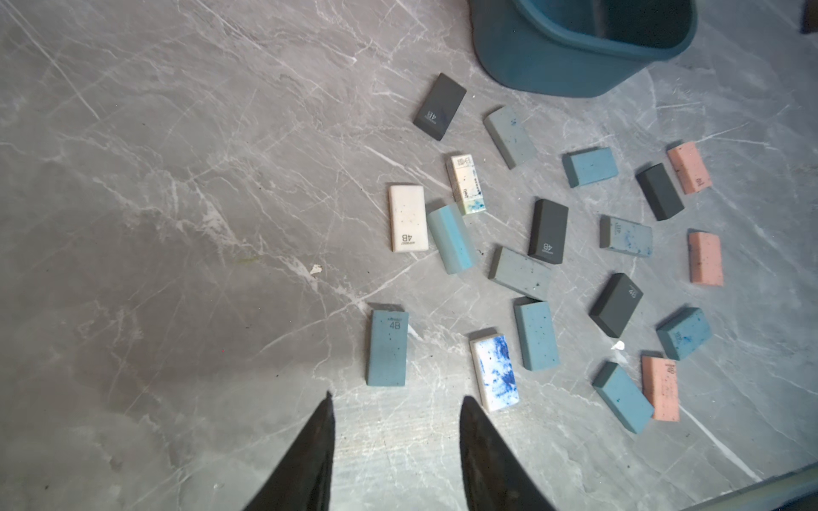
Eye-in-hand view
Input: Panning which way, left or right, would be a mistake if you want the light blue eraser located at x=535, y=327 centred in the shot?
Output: left
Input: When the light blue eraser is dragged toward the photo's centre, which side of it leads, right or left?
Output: left
